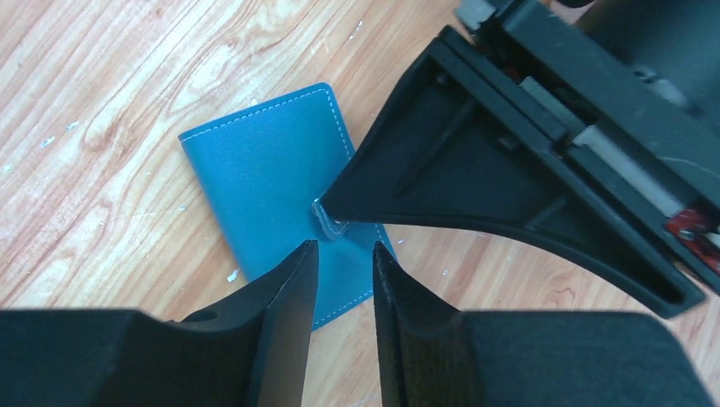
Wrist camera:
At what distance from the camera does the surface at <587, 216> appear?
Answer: About 10.2 cm
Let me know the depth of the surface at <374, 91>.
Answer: About 20.6 cm
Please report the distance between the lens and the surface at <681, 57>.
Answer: About 8.7 cm
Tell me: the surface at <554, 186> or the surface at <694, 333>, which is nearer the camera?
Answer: The surface at <554, 186>
